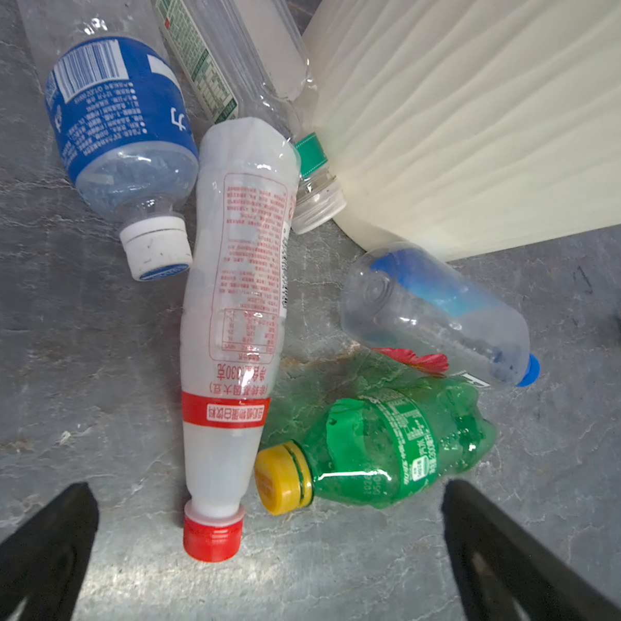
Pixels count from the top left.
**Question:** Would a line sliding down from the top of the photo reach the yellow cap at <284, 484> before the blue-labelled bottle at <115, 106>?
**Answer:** No.

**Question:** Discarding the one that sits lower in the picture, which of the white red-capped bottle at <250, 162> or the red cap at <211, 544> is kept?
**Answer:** The white red-capped bottle.

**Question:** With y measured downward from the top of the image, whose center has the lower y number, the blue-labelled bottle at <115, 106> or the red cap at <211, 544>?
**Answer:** The blue-labelled bottle.

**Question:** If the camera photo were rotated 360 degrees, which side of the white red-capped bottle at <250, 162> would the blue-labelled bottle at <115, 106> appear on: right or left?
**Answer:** Left.

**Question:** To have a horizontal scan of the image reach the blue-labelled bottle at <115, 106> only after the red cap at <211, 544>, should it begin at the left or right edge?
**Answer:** Right.

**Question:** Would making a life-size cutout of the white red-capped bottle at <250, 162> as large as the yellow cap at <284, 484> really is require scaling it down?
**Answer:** Yes.

